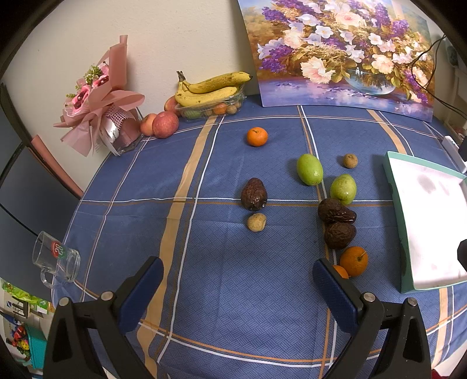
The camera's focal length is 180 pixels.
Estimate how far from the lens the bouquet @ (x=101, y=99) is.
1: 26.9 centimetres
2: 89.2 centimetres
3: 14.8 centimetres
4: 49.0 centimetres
1: 26.9 centimetres
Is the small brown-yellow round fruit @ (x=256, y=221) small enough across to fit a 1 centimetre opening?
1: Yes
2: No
2: No
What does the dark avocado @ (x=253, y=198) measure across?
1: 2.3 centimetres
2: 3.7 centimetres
2: 3.7 centimetres
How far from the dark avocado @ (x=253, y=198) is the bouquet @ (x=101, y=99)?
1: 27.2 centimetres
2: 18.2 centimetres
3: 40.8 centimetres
3: 40.8 centimetres
